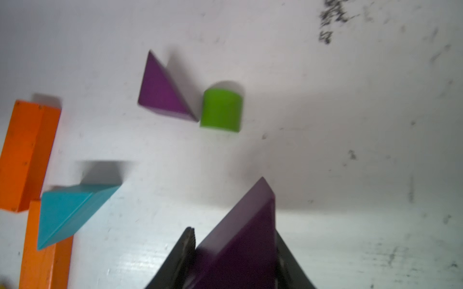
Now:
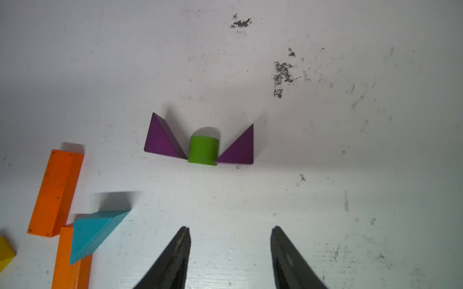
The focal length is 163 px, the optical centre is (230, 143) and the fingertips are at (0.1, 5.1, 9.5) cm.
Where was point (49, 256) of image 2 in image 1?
[19, 235]
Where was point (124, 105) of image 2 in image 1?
[113, 47]
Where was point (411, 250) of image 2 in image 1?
out of view
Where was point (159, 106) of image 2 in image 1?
[160, 50]
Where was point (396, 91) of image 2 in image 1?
out of view
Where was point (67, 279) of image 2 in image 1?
[39, 266]
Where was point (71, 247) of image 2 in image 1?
[39, 228]
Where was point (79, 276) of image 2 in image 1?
[54, 263]
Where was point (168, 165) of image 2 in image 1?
[172, 129]
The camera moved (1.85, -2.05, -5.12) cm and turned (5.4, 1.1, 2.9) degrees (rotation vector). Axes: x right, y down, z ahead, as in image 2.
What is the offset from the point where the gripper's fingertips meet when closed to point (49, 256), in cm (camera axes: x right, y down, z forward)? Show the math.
In image 1: (19, 235)
Lens distortion: small
With the camera's turn undone = (19, 235) rotated by (-5.4, -1.1, -2.9) degrees = (2, 271)
Parallax in x = 2 - 49 = -47 px
Pixels from centre = 2 - 230 = -228 px
Depth = (focal length * move right - pixels from centre * move ahead) / parallax = (163 * 1.85 - (-228) * (-5.12)) / (-47) = (301.55 - 1167.36) / (-47) = -865.81 / (-47) = 18.4 cm
Right of the camera: about -20.6 cm
Down from the camera: about 12.0 cm
Offset = (right, down, depth) - fingertips = (-20.6, 12.0, 18.4) - (0.1, 5.1, 9.5) = (-20.7, 6.9, 8.9) cm
If I closed now, would that point be between the fingertips? no
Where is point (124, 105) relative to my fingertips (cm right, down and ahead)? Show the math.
In image 1: (113, 47)
Lens distortion: small
With the camera's turn undone = (113, 47) rotated by (-5.4, -1.1, -2.9) degrees = (110, 71)
Parallax in y = 71 - 105 = -34 px
Pixels from centre = 71 - 143 = -72 px
Depth = (focal length * move down - pixels from centre * move ahead) / parallax = (163 * (-2.05) - (-72) * (-5.12)) / (-34) = (-334.15 - 368.64) / (-34) = -702.79 / (-34) = 20.7 cm
Right of the camera: about -13.5 cm
Down from the camera: about -4.5 cm
Offset = (right, down, depth) - fingertips = (-13.5, -4.5, 20.7) - (0.1, 5.1, 9.5) = (-13.6, -9.6, 11.2) cm
If I closed now, would that point be between the fingertips? no
